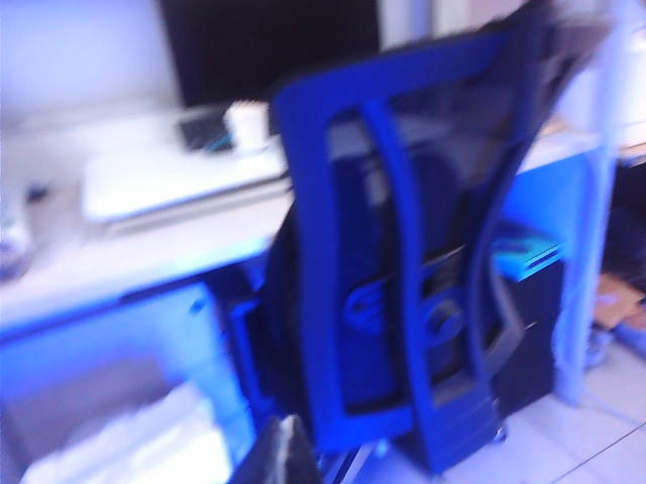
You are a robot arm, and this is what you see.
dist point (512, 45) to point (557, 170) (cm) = 69.1
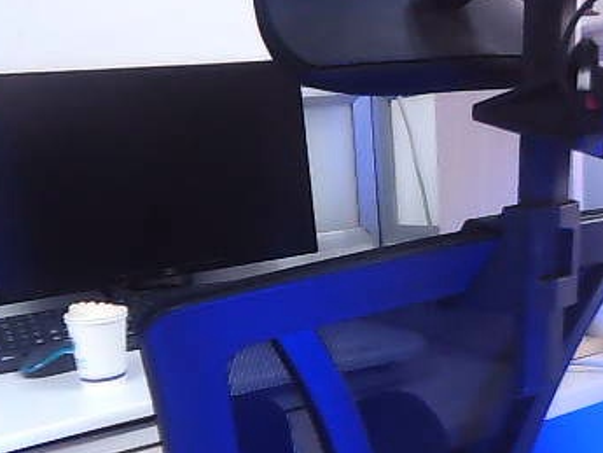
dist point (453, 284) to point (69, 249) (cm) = 75.9
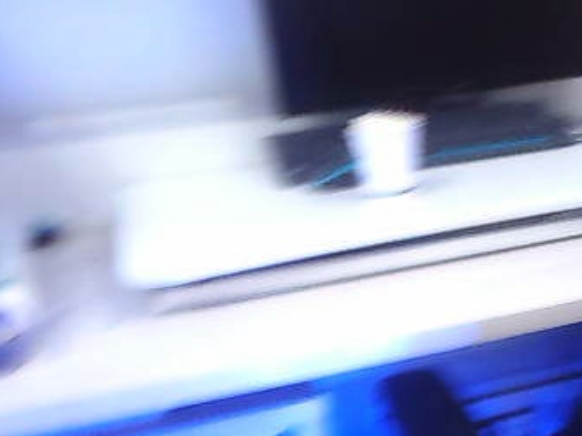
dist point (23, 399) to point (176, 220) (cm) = 35.0
